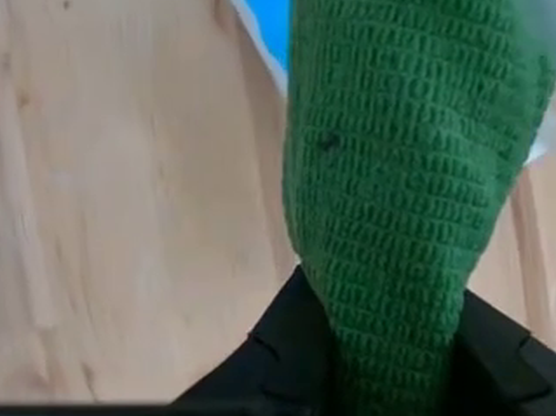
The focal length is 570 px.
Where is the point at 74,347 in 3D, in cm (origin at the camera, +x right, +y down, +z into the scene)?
(-7.9, 5.4, 23.1)

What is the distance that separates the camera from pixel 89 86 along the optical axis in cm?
22.8

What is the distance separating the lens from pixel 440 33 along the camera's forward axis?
6.9 cm

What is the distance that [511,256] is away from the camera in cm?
26.9

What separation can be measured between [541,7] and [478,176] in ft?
0.080

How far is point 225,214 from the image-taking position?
9.48 inches

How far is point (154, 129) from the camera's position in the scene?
0.766ft

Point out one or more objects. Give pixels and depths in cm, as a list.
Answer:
- green bandage (403,134): 7.1 cm

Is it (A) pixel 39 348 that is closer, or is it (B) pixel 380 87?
(B) pixel 380 87

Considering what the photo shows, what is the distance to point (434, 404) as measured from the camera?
0.076 metres

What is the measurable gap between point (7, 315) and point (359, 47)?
0.201 meters

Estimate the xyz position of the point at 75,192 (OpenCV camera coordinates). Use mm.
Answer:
(-79, -6, 228)

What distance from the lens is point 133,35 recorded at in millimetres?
230

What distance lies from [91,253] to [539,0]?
197 millimetres

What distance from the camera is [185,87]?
0.772 feet

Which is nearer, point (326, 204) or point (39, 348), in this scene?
point (326, 204)

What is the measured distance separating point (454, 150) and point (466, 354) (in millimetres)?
27
